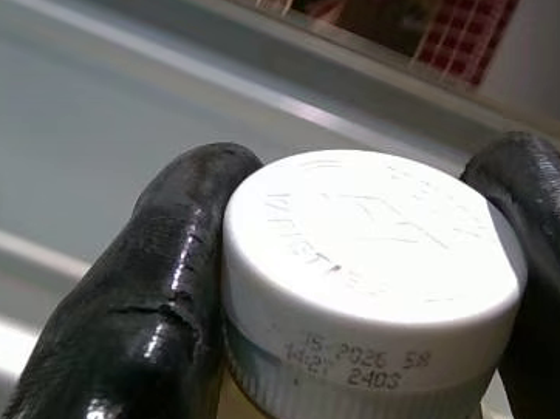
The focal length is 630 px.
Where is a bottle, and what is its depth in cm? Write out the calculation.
Location: (375, 271)
Opposite edges: (227, 328), (501, 349)
Apparent span = √((501 - 227)² + (349 - 328)²) = 275 px
Real span ≈ 3.0 cm
Distance from the camera = focal length × real span / apparent span = 630 × 3.0 / 275 = 6.9 cm
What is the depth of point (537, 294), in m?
0.07
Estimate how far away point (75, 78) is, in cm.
28.8
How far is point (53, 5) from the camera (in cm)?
29.3
